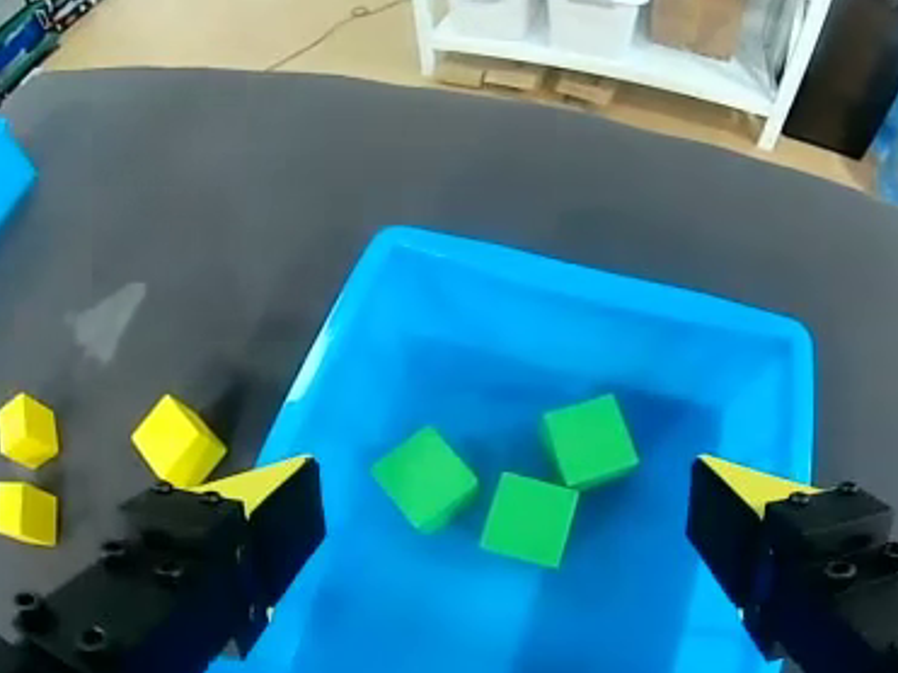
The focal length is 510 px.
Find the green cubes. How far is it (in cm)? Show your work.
Location: (586, 439)
Opposite edges: (573, 402), (605, 484)
Apparent size = sqrt((605 - 573)^2 + (484 - 402)^2) = 88 px
Physical size ≈ 3.3 cm
Depth = focal length * physical size / apparent size = 510 * 3.3 / 88 = 19.1 cm
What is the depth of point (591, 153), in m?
0.317
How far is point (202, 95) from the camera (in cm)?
37.0
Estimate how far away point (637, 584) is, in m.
0.178
